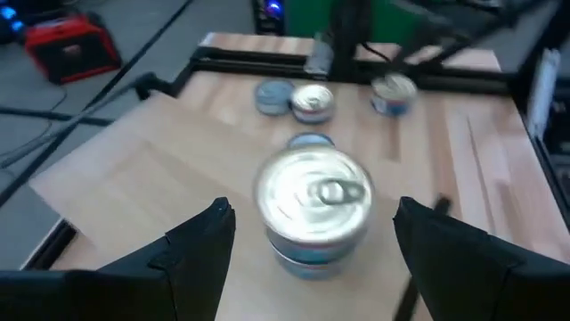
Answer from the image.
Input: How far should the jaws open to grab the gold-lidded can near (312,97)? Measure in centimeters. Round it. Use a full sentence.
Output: For the gold-lidded can near (312,97), the width is 8 centimeters.
